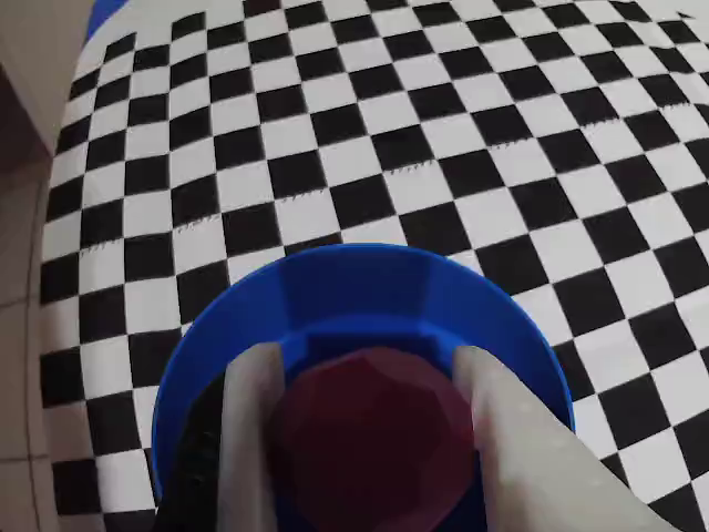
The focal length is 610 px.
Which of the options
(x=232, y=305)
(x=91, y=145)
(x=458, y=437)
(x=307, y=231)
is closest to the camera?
(x=458, y=437)

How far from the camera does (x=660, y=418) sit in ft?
0.551

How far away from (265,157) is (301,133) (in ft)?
0.059

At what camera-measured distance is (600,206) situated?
208 millimetres

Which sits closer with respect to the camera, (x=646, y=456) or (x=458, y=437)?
(x=458, y=437)

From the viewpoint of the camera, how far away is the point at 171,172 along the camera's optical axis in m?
0.229

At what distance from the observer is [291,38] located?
0.268 metres

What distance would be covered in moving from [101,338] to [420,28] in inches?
7.63

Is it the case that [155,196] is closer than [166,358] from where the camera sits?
No

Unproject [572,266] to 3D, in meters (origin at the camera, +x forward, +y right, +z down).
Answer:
(0.197, 0.058, 0.002)

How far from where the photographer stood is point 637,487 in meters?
0.158

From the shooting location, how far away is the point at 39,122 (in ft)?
3.882

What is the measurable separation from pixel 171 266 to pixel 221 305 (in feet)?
0.216

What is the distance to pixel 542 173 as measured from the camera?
218 mm

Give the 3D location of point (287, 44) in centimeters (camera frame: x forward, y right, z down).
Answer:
(26.5, -5.2, -10.1)

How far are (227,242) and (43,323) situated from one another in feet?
0.272

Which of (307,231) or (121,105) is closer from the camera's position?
(307,231)

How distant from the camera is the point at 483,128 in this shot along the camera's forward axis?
9.08 inches

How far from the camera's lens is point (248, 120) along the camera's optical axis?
0.241m

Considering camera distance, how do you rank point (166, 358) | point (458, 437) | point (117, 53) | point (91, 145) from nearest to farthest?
point (458, 437) < point (166, 358) < point (91, 145) < point (117, 53)

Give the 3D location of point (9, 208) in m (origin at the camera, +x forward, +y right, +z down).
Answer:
(1.289, -1.036, -0.139)

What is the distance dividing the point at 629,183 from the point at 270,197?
0.134m

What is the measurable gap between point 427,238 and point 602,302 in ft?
0.207
